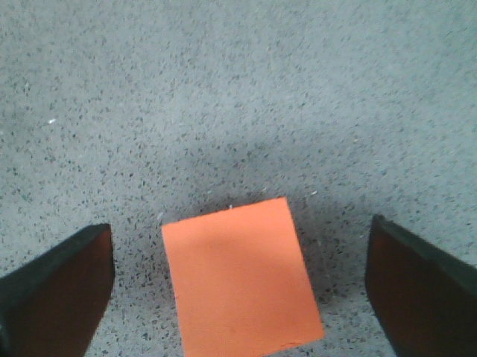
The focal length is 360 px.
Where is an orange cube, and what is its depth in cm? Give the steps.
Position in the image: (246, 303)
Opposite edges: (176, 298), (305, 268)
Size in pixels = sqrt((305 - 176)^2 + (298 - 268)^2) = 132 px
Real size ≈ 5.6 cm
Depth = focal length * real size / size in pixels = 360 * 5.6 / 132 = 15.3 cm
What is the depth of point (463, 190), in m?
0.250
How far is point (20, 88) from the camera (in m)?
0.246
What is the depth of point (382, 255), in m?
0.093
